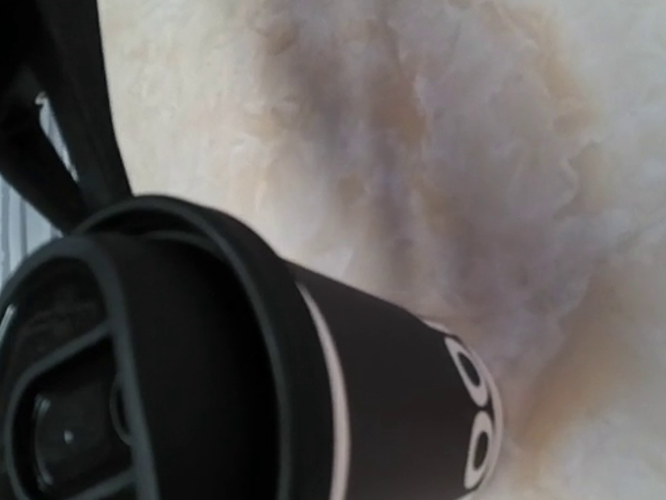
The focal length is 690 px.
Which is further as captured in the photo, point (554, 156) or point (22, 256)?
point (22, 256)

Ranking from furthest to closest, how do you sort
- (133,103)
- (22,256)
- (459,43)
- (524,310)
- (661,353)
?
(22,256) > (133,103) > (459,43) > (524,310) > (661,353)

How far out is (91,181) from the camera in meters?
0.176

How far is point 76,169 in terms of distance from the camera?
178 millimetres

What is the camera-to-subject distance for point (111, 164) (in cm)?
17.4

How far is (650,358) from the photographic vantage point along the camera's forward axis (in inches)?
6.69

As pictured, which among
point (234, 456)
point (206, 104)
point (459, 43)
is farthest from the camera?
point (206, 104)

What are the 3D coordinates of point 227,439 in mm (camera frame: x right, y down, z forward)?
(-15, 27, 95)

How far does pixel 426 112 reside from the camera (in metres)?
0.225

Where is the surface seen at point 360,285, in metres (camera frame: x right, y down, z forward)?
(0.009, 0.012, 0.228)

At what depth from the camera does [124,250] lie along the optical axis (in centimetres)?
10.7

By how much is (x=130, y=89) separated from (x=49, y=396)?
0.776 ft

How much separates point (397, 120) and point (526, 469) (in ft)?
0.394

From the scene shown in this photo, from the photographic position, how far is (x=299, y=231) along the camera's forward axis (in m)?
0.247

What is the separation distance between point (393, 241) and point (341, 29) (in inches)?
3.48

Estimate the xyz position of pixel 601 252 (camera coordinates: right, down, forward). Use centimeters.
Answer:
(7.4, 0.0, 18.3)

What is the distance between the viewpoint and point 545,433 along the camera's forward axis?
0.599 ft

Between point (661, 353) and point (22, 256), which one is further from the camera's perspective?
point (22, 256)

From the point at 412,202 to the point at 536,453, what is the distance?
0.288 feet

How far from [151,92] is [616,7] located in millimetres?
210

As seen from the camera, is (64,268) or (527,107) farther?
(527,107)

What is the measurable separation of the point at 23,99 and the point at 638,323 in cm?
18.1

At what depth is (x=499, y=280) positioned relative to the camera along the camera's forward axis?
200 millimetres
